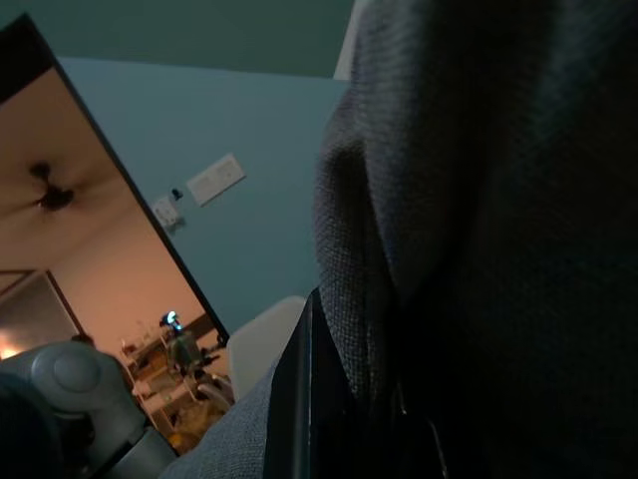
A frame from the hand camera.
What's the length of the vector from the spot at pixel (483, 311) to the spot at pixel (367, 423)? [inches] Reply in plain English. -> ~1 in
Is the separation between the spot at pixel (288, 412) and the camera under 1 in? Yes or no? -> No
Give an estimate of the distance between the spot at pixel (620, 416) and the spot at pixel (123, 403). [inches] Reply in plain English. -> It comes to 14 in.
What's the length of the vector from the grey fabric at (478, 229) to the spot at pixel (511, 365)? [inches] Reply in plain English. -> Around 1 in, point to point.
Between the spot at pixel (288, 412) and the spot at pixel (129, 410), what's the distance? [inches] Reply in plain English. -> My estimate is 13 in.
